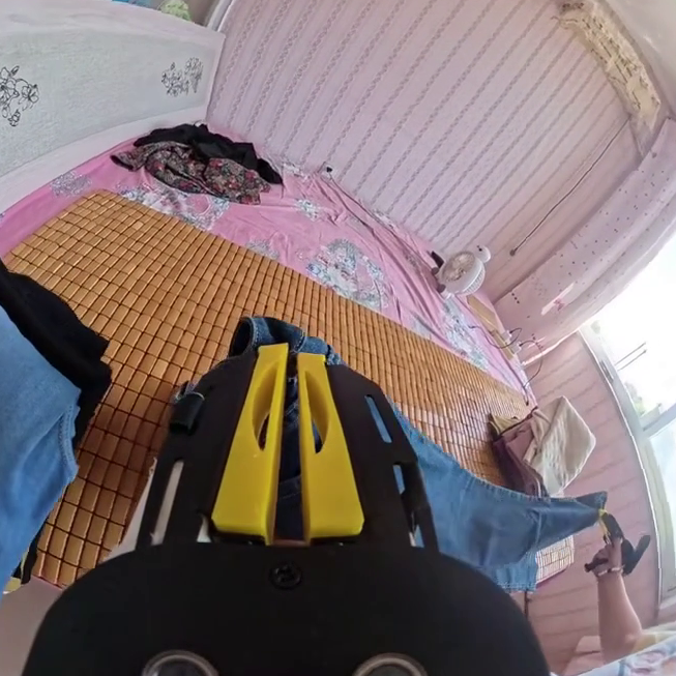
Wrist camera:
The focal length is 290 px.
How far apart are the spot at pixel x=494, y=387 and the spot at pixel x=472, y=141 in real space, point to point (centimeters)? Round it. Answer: approximately 148 centimeters
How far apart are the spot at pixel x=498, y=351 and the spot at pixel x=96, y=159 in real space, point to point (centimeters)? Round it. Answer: approximately 197 centimeters
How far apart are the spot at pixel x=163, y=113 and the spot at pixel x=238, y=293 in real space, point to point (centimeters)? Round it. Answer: approximately 103 centimeters
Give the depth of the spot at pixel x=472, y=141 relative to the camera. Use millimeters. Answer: approximately 1505 millimeters
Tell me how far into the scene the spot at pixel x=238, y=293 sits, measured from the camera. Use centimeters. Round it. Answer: approximately 66 centimeters
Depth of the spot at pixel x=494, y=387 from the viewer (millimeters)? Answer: approximately 1187 millimeters
